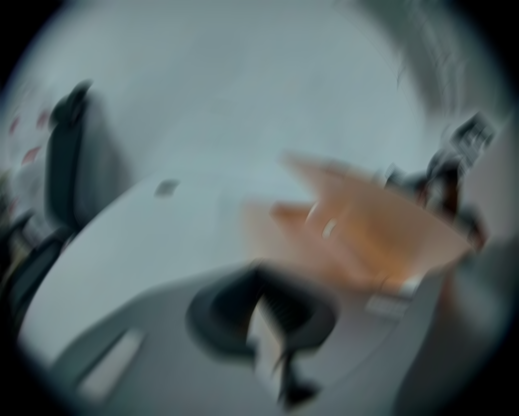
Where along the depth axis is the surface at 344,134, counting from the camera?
53.4 cm

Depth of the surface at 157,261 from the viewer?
15.3 cm

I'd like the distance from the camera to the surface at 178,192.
35.3 cm

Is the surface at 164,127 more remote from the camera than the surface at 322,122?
No

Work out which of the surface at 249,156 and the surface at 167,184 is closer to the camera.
The surface at 167,184

